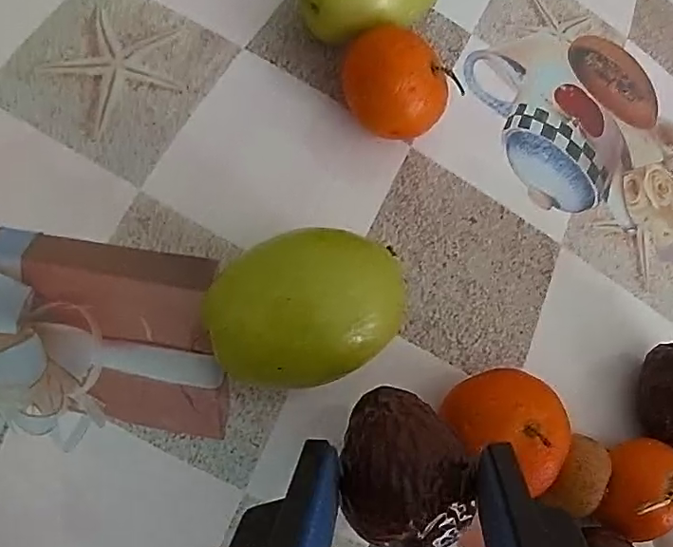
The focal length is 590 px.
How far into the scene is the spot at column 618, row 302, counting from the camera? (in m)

I'd estimate 0.200 m.

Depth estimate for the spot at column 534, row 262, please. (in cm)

Roughly 19.3 cm from the viewpoint.

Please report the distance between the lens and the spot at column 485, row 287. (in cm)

I'd estimate 18.5 cm.

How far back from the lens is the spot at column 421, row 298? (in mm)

About 177 mm.

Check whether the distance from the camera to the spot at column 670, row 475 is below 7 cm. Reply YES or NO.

NO

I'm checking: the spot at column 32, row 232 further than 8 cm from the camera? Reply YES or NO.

YES

